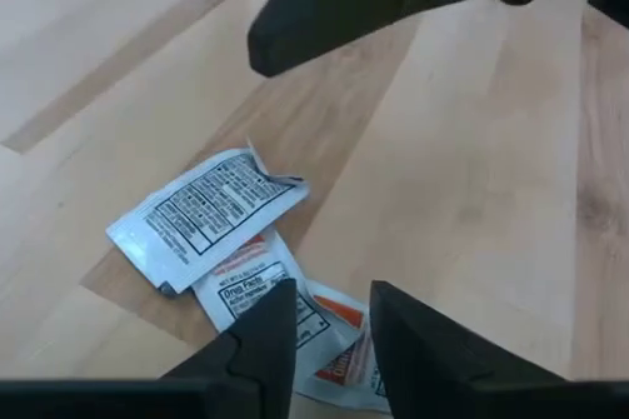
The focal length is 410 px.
Length of the white packet located at (199, 218)? No need to be exact. Tell me briefly.
Answer:
5cm end to end.
what depth is the white packet located at (199, 218) at
No need to be exact. Tell me briefly.
Answer:
12cm or so.
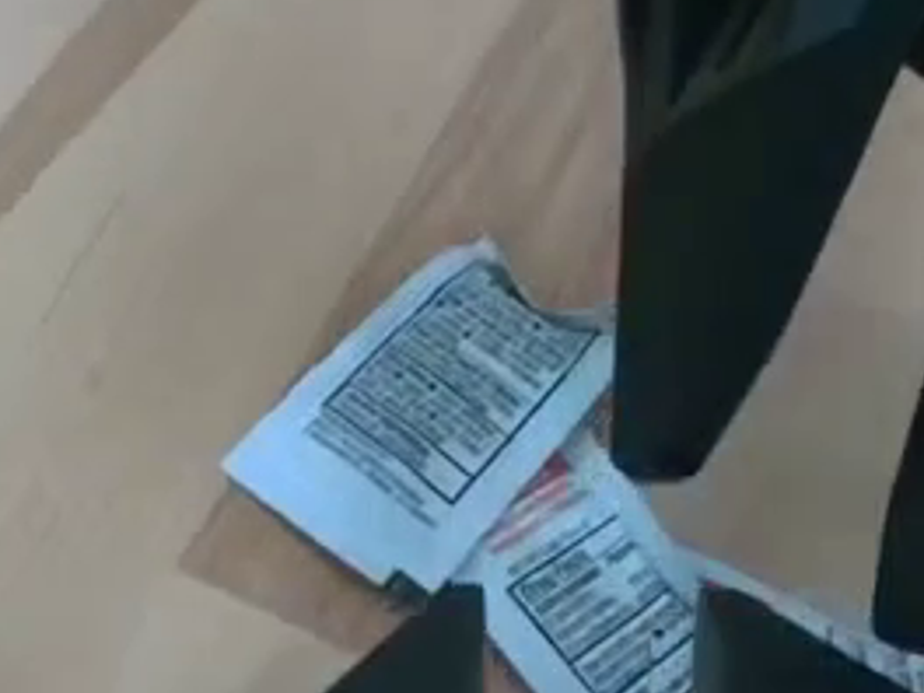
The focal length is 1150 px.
what depth is the white packet located at (449, 397) at
No need to be exact. Tell me briefly.
Answer:
15cm or so.
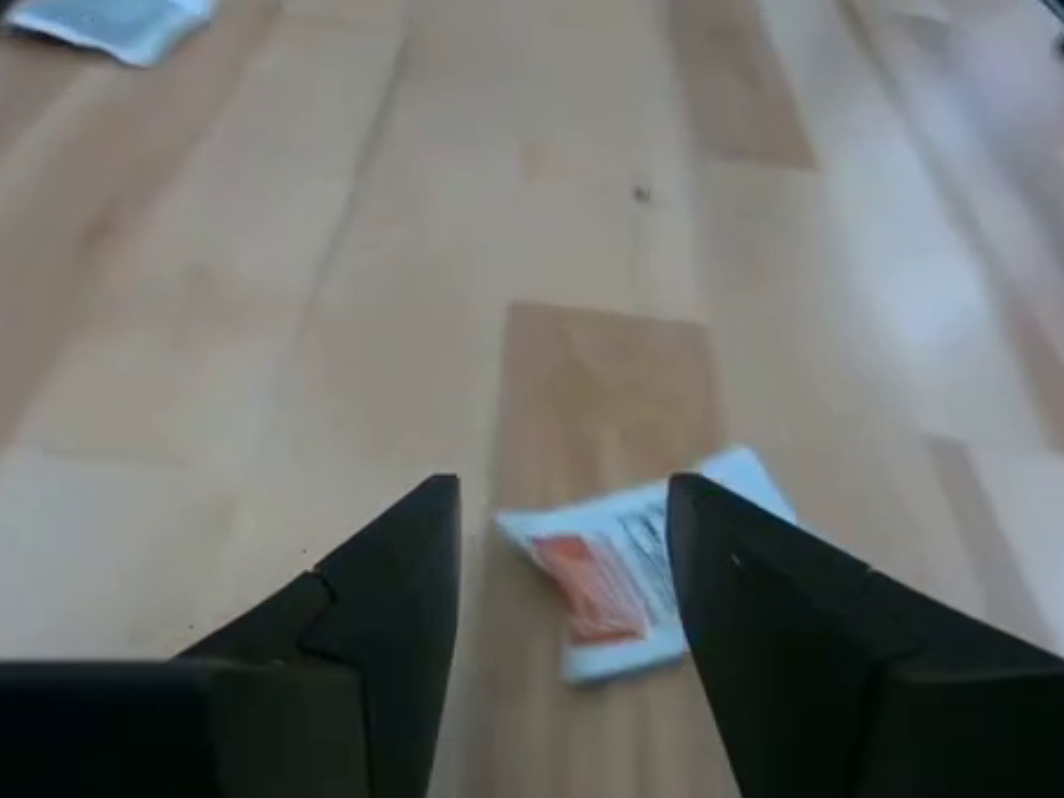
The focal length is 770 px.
what depth is the orange label at
No need to be exact. Tell me briefly.
Answer:
13cm or so.
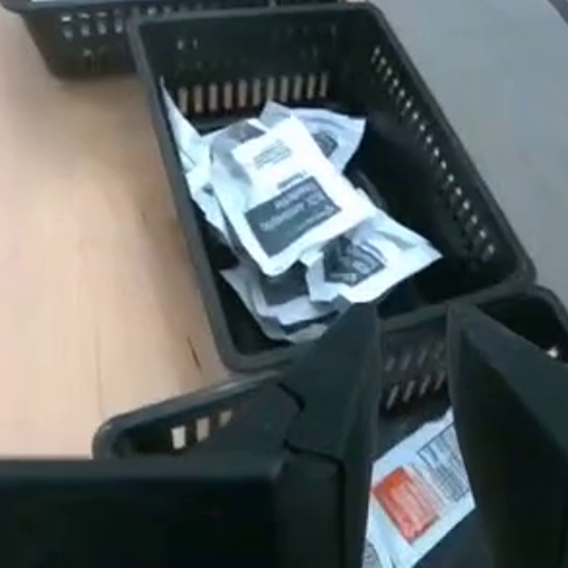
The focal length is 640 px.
what depth is the orange label at
No need to be exact. Tell me briefly.
Answer:
22cm or so.
